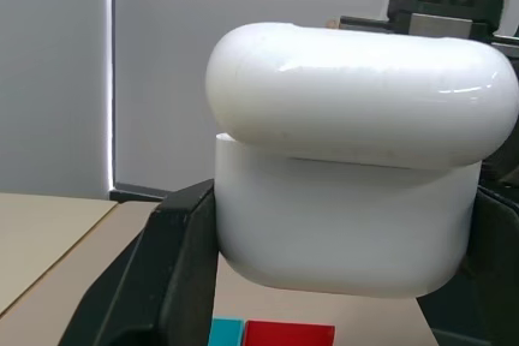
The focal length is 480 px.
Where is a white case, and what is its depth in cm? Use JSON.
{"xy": [346, 156], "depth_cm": 7.9}
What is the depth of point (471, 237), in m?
0.094
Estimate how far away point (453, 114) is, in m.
0.072
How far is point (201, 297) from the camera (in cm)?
8.0
